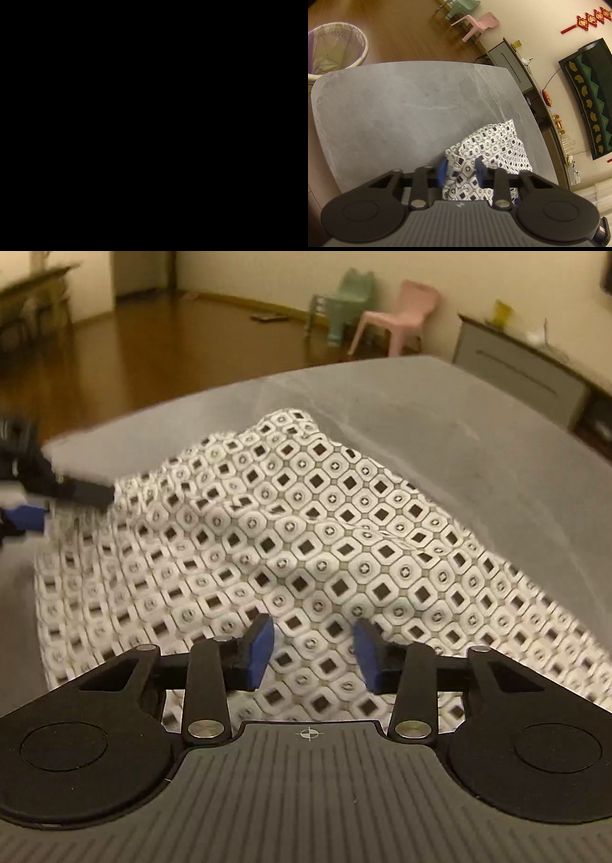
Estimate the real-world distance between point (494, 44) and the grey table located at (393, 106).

75.3 inches.

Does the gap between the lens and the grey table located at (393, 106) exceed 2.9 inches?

Yes.

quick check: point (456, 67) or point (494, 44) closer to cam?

Point (456, 67).

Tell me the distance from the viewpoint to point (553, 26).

43.6 inches.

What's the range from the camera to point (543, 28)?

46.7 inches.

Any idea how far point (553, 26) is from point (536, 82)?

31.5 inches.

